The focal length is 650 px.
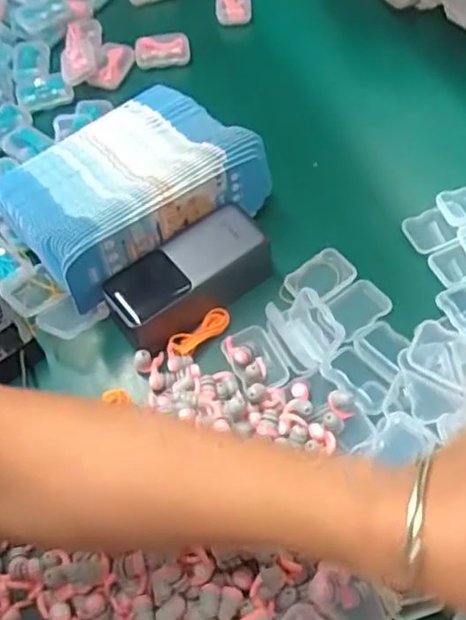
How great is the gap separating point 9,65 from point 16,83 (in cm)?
4.7

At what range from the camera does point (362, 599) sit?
1.309 feet

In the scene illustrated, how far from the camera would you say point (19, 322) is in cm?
49.7

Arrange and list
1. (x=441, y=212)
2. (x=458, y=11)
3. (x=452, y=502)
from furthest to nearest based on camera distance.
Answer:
1. (x=458, y=11)
2. (x=441, y=212)
3. (x=452, y=502)

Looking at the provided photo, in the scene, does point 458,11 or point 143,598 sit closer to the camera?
point 143,598

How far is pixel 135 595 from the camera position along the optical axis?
39.1 cm

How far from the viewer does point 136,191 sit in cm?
51.5

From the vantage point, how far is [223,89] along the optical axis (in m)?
0.755

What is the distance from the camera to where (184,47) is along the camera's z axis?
0.687m

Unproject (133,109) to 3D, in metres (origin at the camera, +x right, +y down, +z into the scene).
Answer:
(-0.088, -0.176, 0.584)

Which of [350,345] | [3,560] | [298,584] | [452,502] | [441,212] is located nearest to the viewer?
[452,502]

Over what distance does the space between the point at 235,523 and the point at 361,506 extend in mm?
55

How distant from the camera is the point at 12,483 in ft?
0.958

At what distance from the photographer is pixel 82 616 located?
0.403 m

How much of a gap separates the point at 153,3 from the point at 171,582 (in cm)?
64.9

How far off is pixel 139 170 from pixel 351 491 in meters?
0.343

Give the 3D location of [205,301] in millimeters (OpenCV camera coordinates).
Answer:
(-21, -6, 503)

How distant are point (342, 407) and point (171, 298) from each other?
150 mm

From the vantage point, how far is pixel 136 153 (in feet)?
1.801

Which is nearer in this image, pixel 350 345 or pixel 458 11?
pixel 350 345

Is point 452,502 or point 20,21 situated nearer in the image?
point 452,502

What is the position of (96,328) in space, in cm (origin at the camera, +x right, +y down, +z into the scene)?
(-11.4, 1.6, 54.3)

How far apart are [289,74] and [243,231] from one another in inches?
13.39
